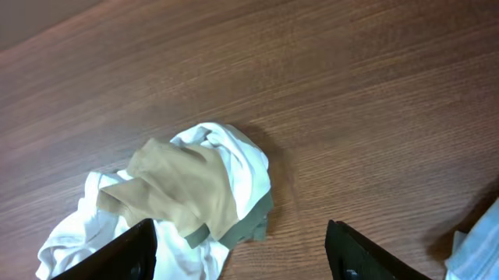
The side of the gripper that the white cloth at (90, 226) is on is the left.
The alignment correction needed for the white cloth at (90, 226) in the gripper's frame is 157 mm to the left and 113 mm down.
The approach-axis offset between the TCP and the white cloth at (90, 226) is 119 mm.
